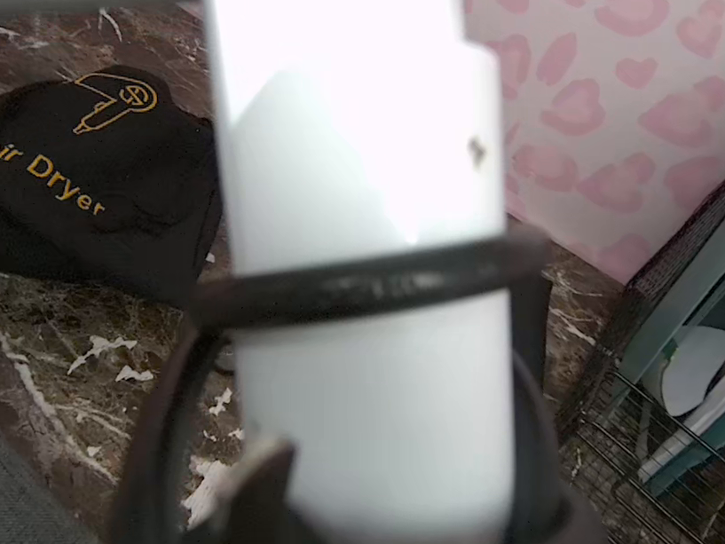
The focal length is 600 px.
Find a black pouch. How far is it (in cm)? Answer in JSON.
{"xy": [65, 184], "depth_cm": 36.5}
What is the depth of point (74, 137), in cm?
37.9
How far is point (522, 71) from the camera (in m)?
0.646
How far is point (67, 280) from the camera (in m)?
0.376
